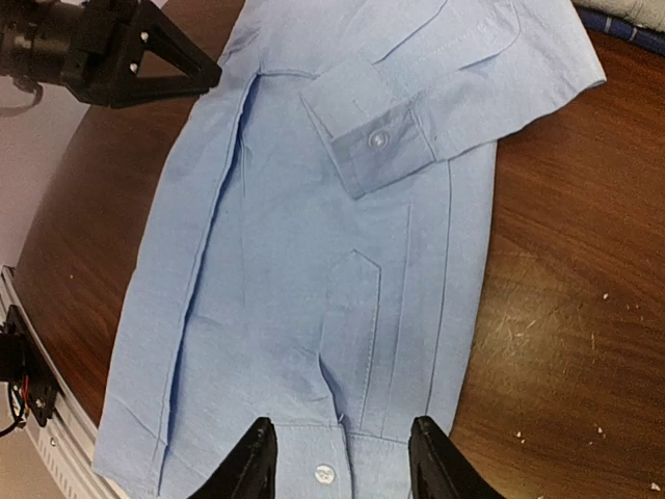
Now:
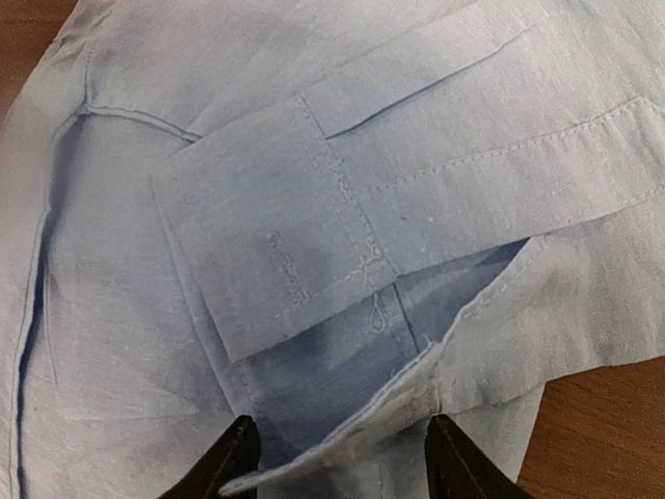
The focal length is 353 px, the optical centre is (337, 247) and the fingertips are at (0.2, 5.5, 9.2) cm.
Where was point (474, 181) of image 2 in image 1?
[431, 61]
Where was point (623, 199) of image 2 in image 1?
[500, 47]
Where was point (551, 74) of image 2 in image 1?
[462, 12]
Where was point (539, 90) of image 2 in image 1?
[458, 21]
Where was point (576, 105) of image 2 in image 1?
[474, 19]
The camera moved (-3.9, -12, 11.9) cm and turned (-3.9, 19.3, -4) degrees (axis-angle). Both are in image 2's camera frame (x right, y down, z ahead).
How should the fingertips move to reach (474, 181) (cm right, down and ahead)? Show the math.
Match in image 1: (431, 61)
Lens distortion: too large to triangulate
Estimated depth: about 9.5 cm
Right of the camera: about 3.9 cm
Down from the camera: about -1.9 cm
From the fingertips = (right, down, depth) - fingertips = (3.9, -1.9, 9.5) - (0.2, 5.5, 9.2) = (3.7, -7.4, 0.3) cm
Would the fingertips close on that exact spot? no
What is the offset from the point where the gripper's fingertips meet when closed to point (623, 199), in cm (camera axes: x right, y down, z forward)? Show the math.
Match in image 1: (500, 47)
Lens distortion: noticeable, but triangulation still works here
Without the rotation = (500, 47) rotated by (3.9, -19.3, 4) degrees = (388, 43)
Parallax in x = 388 - 623 = -235 px
Pixels from centre = 388 - 337 = 51 px
Depth = (focal length * move right - pixels from centre * move ahead) / parallax = (353 * (-3.9) - 51 * 11.9) / (-235) = (-1376.7 - 606.9) / (-235) = -1983.6 / (-235) = 8.4 cm
Right of the camera: about 8.9 cm
Down from the camera: about -1.5 cm
From the fingertips = (right, down, depth) - fingertips = (8.9, -1.5, 8.4) - (0.2, 5.5, 9.2) = (8.7, -7.0, -0.8) cm
Would the fingertips close on that exact spot? no
